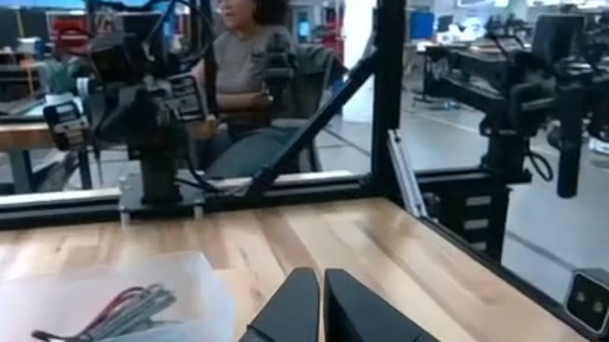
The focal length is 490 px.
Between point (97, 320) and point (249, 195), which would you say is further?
point (249, 195)

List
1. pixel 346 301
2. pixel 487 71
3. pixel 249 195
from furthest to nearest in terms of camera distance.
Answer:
pixel 487 71
pixel 249 195
pixel 346 301

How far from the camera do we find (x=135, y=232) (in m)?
0.673

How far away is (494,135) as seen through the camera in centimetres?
86.3

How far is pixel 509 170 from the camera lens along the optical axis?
862 mm

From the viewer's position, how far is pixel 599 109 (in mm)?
689

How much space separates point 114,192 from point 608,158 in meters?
4.171

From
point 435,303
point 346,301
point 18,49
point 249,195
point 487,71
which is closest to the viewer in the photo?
point 346,301

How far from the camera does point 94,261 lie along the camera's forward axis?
0.580m

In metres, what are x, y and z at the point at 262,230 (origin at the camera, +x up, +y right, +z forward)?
(-0.084, -0.058, 0.678)

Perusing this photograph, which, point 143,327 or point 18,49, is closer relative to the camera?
point 143,327

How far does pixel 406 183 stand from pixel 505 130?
0.219 metres

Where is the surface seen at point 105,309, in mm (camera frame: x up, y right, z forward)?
(-116, -167, 396)

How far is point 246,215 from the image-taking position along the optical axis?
73.2 centimetres

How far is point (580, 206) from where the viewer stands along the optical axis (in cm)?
314.4

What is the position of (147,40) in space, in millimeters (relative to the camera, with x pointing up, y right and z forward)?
(151, -182, 573)

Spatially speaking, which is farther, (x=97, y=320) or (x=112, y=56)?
(x=112, y=56)

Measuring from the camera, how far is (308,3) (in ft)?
15.426

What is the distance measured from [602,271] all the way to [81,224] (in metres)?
0.646

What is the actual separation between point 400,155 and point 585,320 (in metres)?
0.398

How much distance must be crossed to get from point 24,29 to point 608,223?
5.074 m

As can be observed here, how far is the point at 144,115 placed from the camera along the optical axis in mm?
575

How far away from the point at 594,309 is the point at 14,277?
1.946 ft
